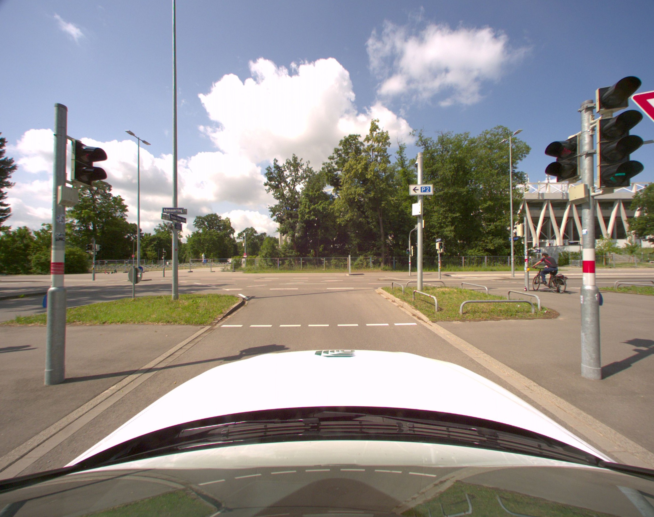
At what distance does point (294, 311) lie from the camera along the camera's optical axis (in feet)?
24.6

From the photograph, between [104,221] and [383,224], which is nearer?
[383,224]

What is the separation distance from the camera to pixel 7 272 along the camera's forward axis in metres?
34.9

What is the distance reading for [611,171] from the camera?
283 centimetres

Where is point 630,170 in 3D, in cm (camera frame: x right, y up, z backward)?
(336, 96, -276)

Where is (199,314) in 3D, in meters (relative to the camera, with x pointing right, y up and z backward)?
(-3.58, -1.53, -6.63)

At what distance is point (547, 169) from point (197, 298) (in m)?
9.91

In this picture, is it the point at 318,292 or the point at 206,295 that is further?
the point at 318,292

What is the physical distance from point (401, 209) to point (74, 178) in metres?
38.3

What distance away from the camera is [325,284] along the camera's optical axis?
15838 mm

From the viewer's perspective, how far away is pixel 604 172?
2860 millimetres

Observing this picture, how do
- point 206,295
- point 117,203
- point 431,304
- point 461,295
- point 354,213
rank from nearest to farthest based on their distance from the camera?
1. point 431,304
2. point 461,295
3. point 206,295
4. point 354,213
5. point 117,203

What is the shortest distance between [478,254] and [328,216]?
24.0 m

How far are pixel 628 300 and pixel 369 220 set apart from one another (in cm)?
3022

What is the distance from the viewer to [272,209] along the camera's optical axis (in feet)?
126

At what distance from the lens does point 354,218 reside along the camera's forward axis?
32.9 m

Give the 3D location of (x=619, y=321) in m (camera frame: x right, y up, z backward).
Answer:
(6.39, -1.41, -5.43)

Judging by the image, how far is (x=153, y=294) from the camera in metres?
11.2

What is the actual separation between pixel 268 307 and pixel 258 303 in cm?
96

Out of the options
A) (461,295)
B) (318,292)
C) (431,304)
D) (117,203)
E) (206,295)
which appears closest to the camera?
(431,304)

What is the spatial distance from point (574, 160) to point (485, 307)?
4.40 metres

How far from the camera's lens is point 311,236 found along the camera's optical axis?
132 ft

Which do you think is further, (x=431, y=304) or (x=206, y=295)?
(x=206, y=295)
